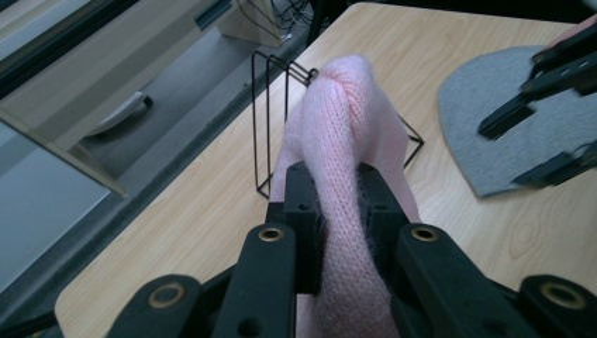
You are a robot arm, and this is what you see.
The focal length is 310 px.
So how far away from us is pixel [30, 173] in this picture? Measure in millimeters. 1129 millimeters
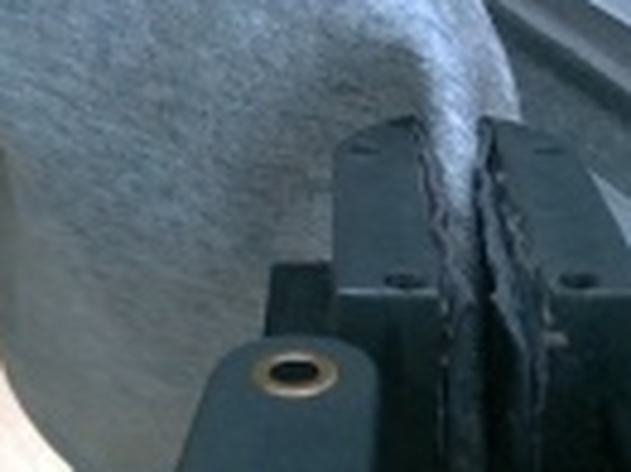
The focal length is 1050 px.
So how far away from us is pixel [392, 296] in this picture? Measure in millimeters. 74 millimeters
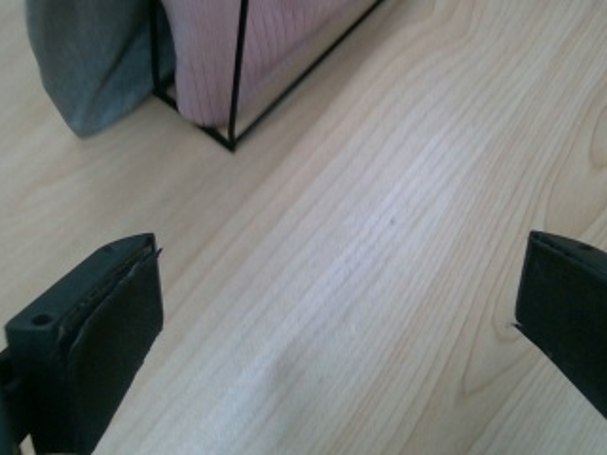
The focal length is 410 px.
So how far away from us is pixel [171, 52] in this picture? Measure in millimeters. 237 millimeters
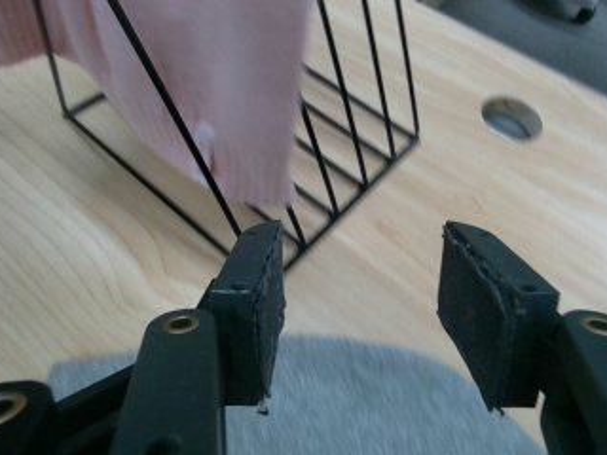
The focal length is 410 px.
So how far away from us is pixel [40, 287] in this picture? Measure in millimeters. 226 millimeters
